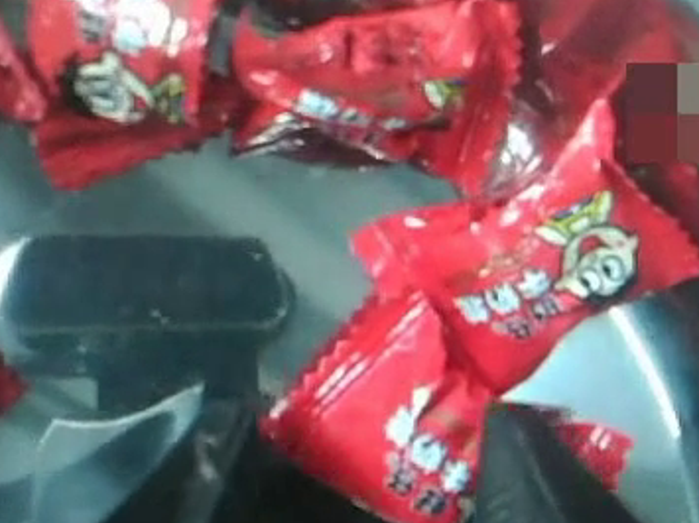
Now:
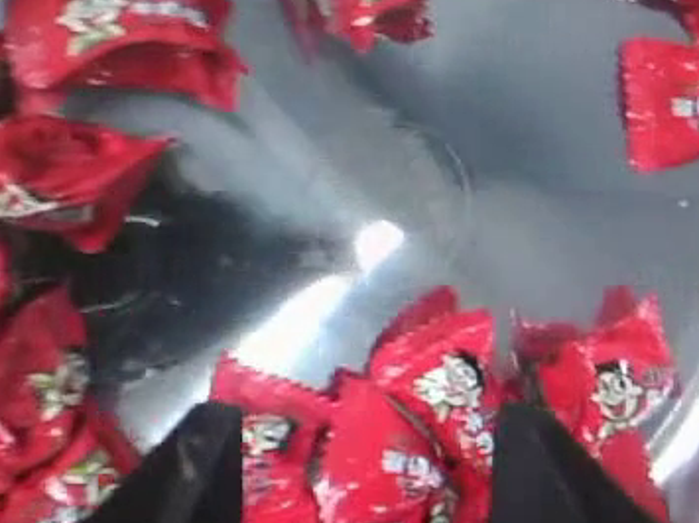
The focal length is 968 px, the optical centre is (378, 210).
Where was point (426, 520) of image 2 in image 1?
out of view
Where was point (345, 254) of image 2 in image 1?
out of view
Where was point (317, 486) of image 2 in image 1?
out of view
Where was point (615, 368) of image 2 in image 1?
out of view
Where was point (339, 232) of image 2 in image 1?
out of view
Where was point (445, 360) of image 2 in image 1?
out of view
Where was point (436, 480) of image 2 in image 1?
out of view
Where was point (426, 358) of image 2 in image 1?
out of view
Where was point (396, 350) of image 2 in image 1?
out of view
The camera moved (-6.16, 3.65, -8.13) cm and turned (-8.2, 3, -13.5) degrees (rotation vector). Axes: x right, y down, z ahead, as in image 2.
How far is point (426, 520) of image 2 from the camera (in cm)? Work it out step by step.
Match in image 1: out of view, so can't triangulate
Depth ≈ 20.2 cm
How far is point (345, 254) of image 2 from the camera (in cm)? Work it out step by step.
Match in image 1: out of view, so can't triangulate
Depth ≈ 21.1 cm
